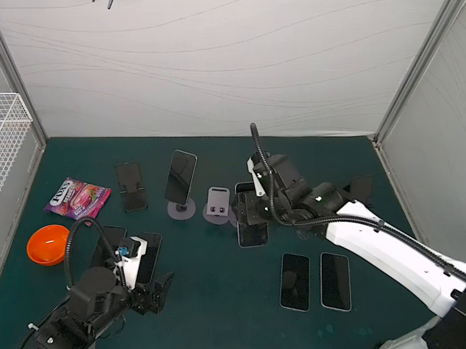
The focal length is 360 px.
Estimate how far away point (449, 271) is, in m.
0.454
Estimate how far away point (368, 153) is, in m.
1.234
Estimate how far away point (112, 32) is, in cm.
96.1
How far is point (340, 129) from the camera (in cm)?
121.9
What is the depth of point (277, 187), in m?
0.612
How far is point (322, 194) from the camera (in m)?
0.575
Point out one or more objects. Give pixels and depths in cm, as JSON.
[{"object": "black folding phone stand", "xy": [129, 175], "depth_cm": 102.2}, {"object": "grey round stand base", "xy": [178, 210], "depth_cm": 105.4}]
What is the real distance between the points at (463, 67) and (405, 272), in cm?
70.5
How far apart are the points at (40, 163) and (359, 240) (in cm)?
103.4
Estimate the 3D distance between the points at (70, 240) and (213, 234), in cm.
55.9
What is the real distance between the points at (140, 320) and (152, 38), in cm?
71.5
